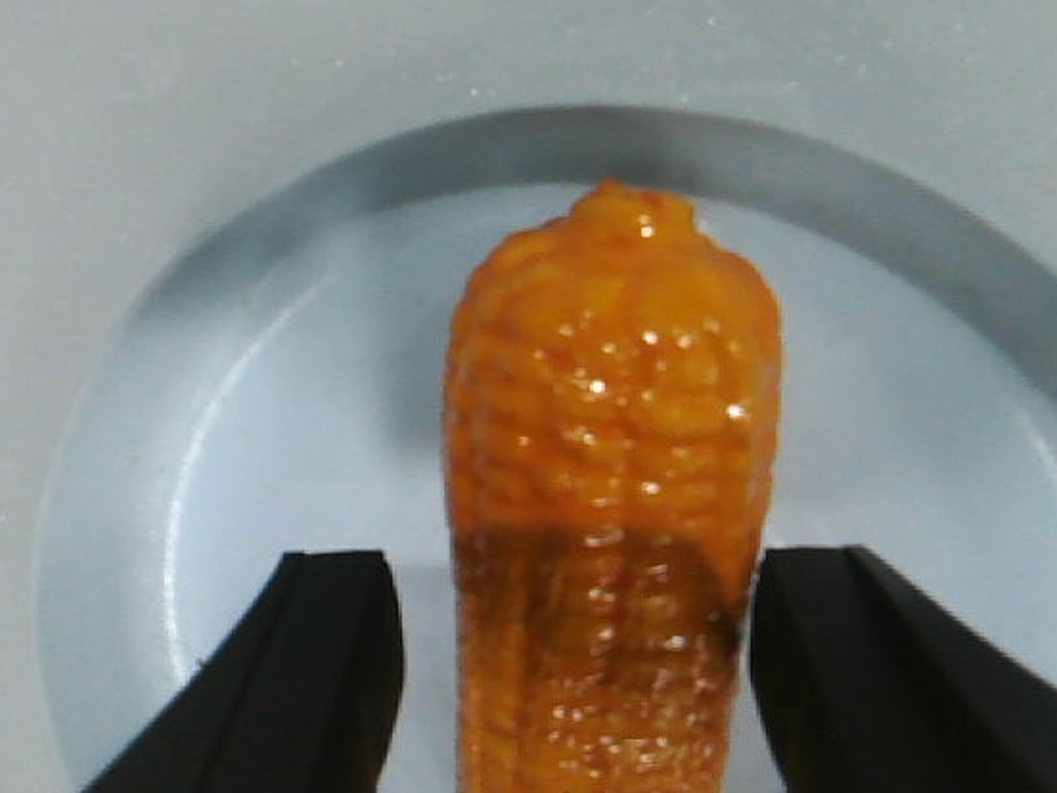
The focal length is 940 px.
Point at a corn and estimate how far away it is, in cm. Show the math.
Pixel: (611, 380)
Opposite edges: (450, 516), (763, 516)
Span in the image = 763 - 450 = 313 px
Physical span ≈ 3.8 cm
Depth = focal length * physical span / span in the image = 940 * 3.8 / 313 = 11.4 cm
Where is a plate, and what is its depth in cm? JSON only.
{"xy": [973, 430], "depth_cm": 14.4}
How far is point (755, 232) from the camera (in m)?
0.14
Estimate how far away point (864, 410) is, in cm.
14.6
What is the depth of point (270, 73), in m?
0.15
